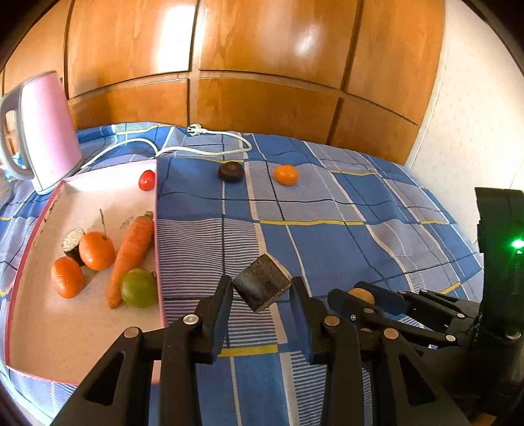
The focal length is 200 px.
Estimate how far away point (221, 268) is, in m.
0.188
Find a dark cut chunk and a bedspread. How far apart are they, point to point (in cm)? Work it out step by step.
Dark cut chunk: at (262, 286), depth ≈ 10.0 cm
Bedspread: at (327, 249), depth ≈ 22.9 cm
Difference across the image ≈ 7.8 cm
Depth difference = 22.9 − 10.0 = 12.9 cm
Distance = √(difference across the image² + depth difference²) = √(7.8² + 12.9²) = 15.1 cm
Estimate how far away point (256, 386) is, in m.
0.113
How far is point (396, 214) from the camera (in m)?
0.310
